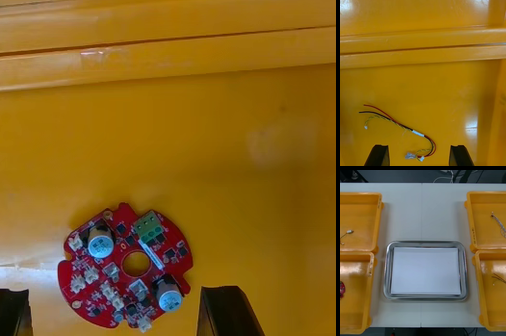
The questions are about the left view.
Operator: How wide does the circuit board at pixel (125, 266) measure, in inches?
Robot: 3.6 inches
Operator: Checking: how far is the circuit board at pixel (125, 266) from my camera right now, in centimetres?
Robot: 25.8 centimetres
